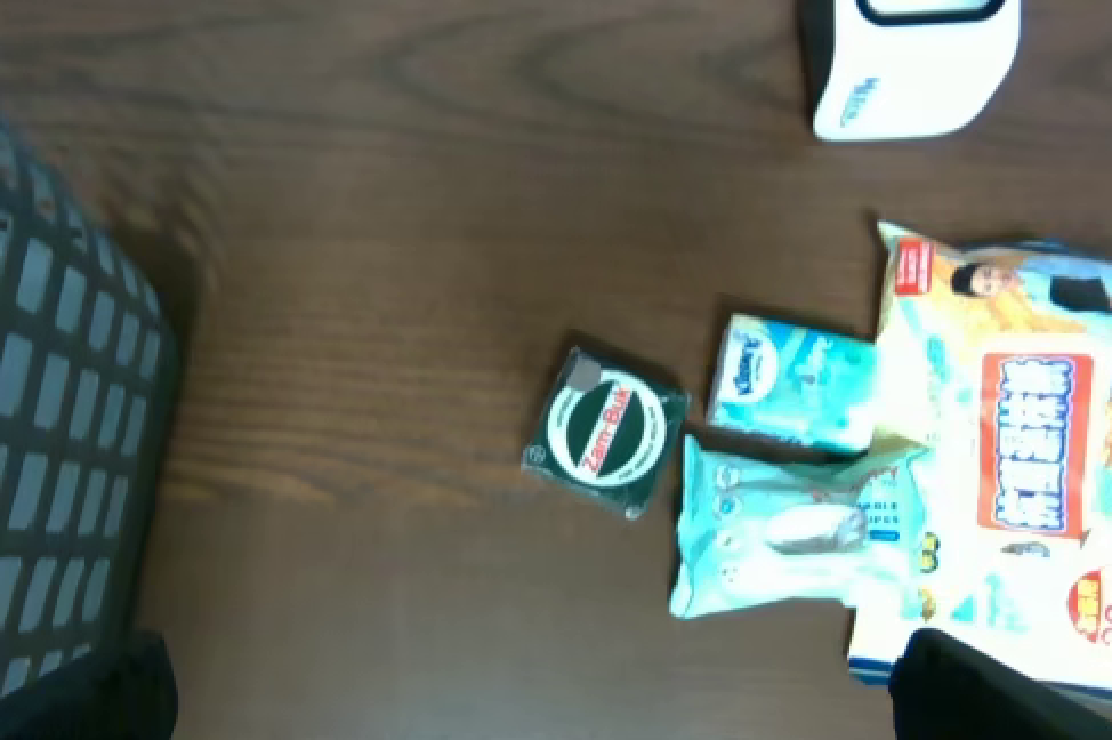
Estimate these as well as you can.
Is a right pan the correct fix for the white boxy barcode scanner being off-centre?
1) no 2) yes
2)
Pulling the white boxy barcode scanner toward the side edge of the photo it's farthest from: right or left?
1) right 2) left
2)
